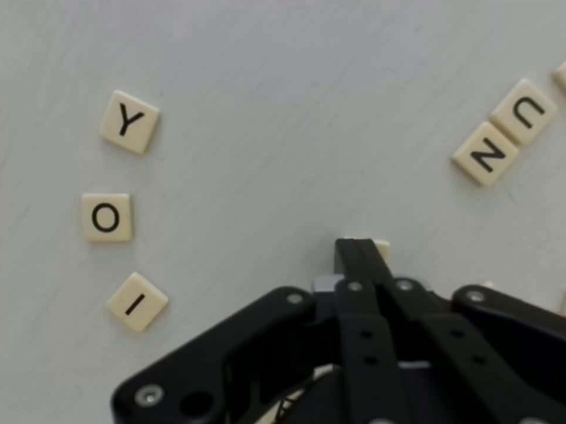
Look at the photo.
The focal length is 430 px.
> How far into the scene is the spot at pixel <168, 18>, counting from the camera?
16.4 cm.
> How far into the scene is the tabletop located at <253, 148>, counting from the camera?
17.1 cm.
> How far into the scene is the spot at pixel <328, 218>, counting from the camera?
17.6 cm.
